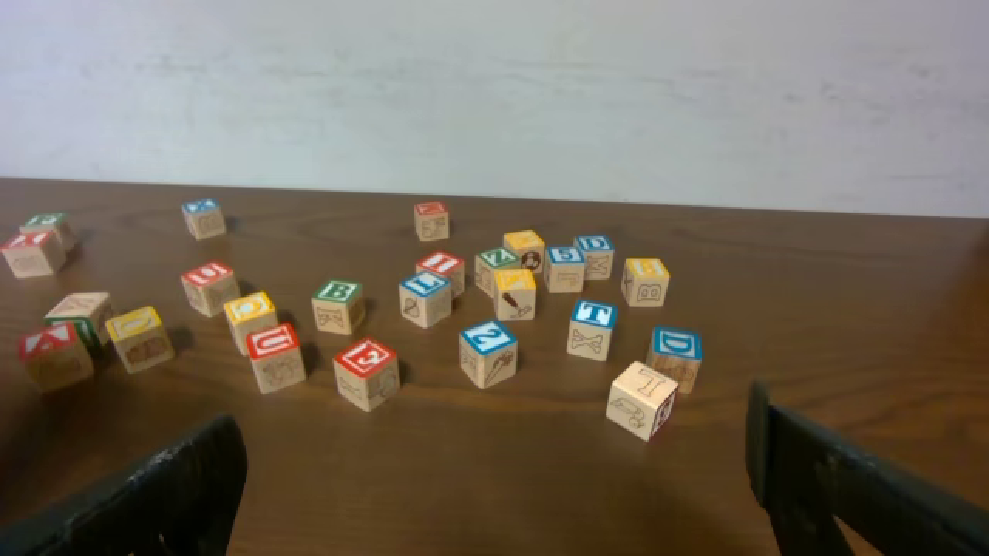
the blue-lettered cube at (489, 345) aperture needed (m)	0.041
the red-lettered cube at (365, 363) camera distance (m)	0.314
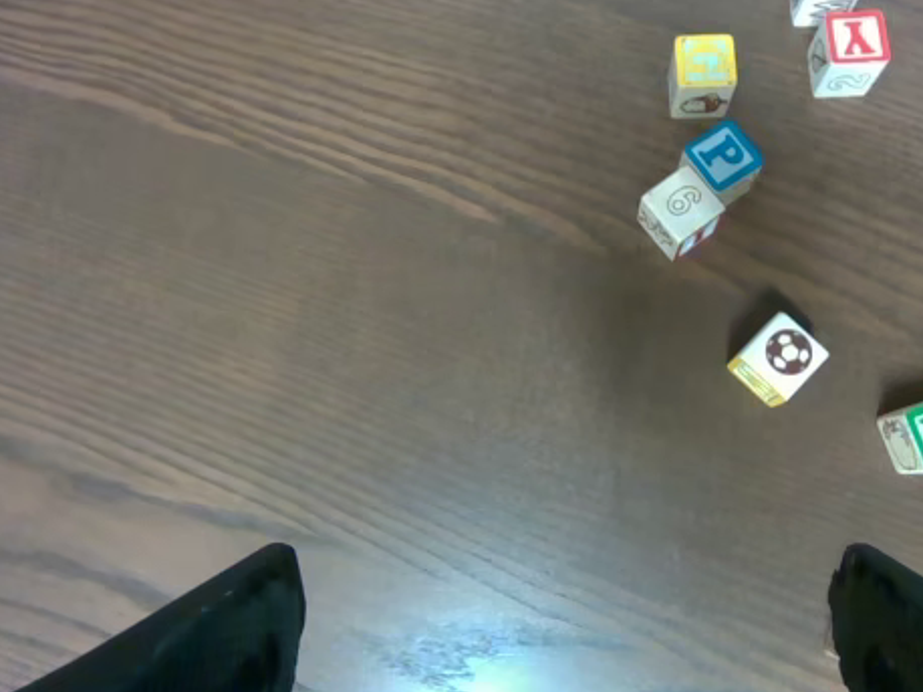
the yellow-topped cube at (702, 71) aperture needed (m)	0.034
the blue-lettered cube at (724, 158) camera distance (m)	0.323
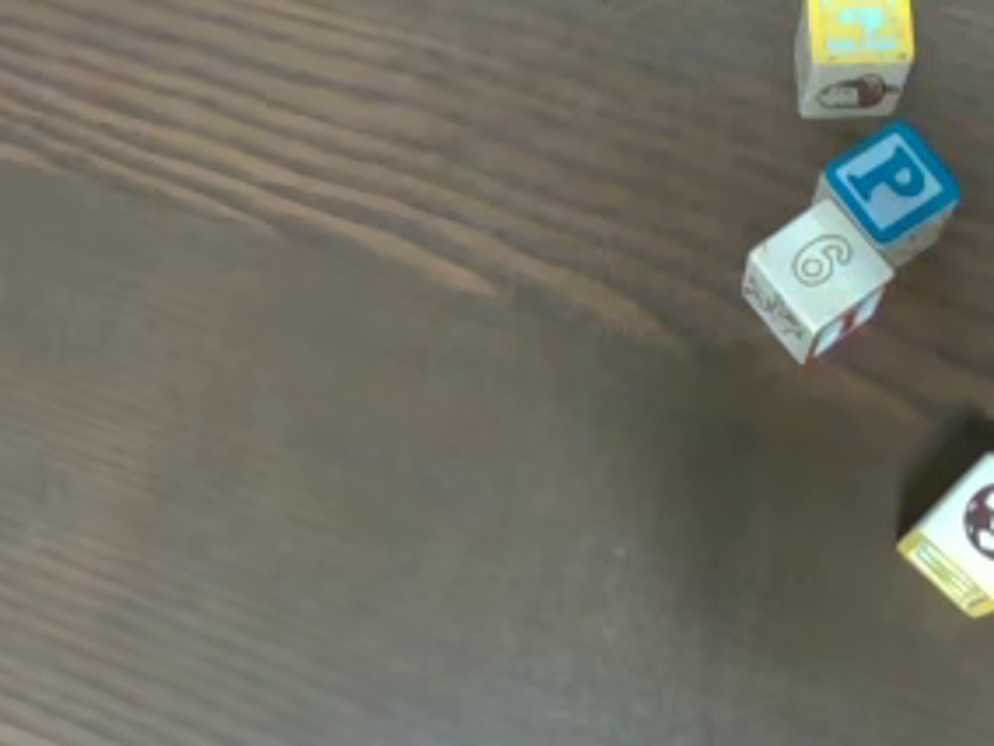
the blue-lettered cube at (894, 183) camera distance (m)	0.325
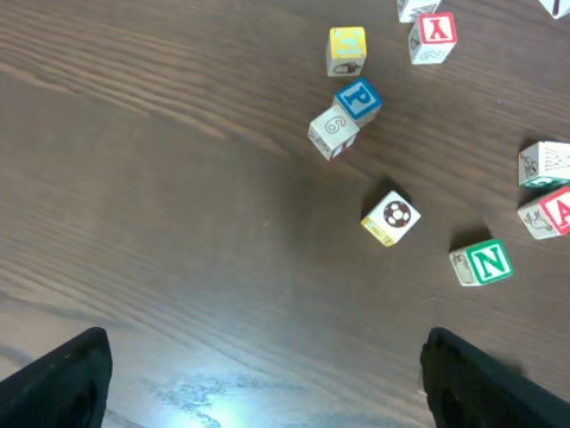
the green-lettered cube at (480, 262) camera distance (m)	0.293
